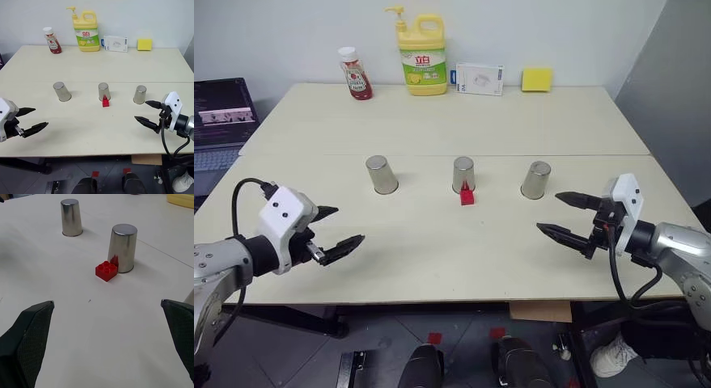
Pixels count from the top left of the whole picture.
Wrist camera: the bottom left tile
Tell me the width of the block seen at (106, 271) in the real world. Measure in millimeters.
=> Roughly 35 millimeters.
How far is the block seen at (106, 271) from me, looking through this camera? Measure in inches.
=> Roughly 11.1 inches.
